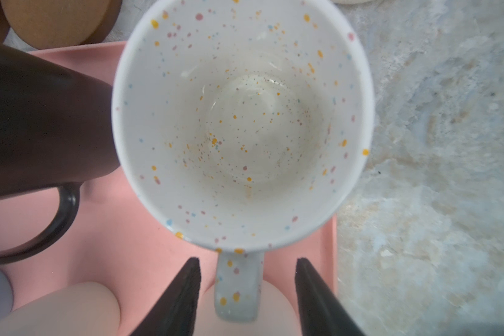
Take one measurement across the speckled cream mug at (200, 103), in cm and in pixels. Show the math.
Real size ≈ 8.8 cm
Opposite edges: (125, 47), (338, 206)
Size in pixels = sqrt((338 - 125)^2 + (206 - 47)^2) = 266 px
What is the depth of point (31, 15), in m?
0.176
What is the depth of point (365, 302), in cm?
16.0
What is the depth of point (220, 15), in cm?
8.0
